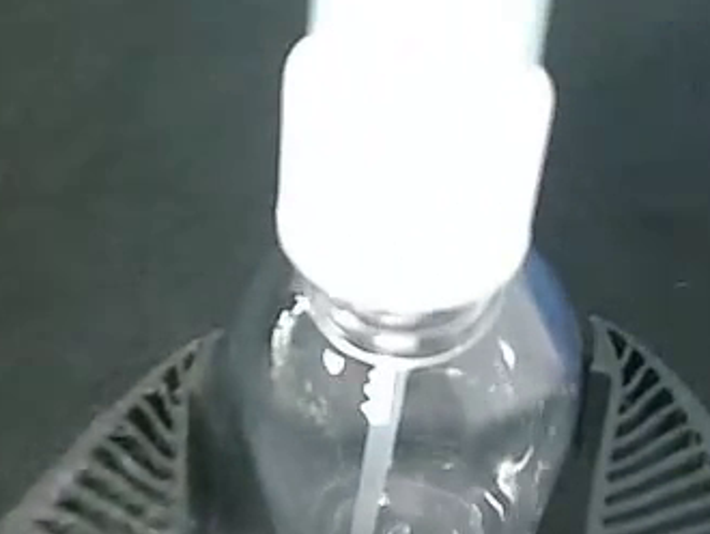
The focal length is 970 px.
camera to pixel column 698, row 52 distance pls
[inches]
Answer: Close to 8.8 in.
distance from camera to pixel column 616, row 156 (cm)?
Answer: Estimated at 21.4 cm.
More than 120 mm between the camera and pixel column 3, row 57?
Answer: Yes.
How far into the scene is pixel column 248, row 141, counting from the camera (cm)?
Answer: 21.7 cm from the camera.
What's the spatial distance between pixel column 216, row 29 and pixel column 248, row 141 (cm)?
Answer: It comes to 3.1 cm.
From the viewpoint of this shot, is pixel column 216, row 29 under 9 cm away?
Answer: No.
